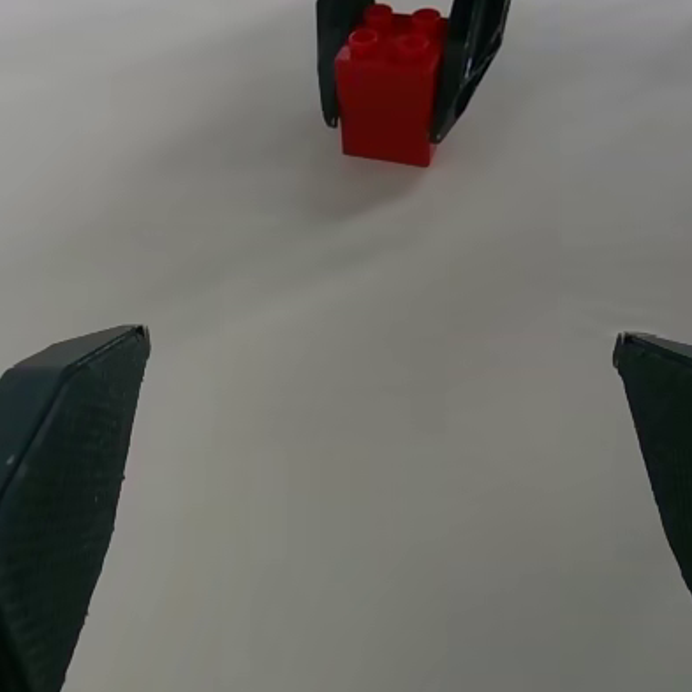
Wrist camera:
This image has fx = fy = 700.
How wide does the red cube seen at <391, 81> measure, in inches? The true width of the red cube seen at <391, 81> is 1.3 in.
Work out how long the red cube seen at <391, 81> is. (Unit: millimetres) The estimate for the length of the red cube seen at <391, 81> is 49 mm.
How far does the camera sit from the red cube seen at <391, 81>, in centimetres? The z-distance from the camera to the red cube seen at <391, 81> is 22.1 cm.
